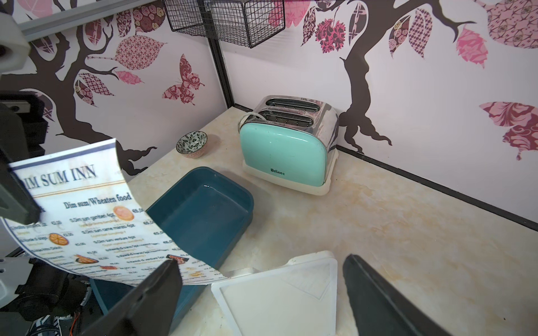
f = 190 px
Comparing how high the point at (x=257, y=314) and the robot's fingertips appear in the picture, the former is lower.
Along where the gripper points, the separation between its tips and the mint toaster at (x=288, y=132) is 36.9 cm.
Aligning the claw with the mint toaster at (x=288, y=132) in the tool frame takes 6.0 cm right and 5.4 cm down.
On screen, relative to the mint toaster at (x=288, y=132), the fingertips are lower.
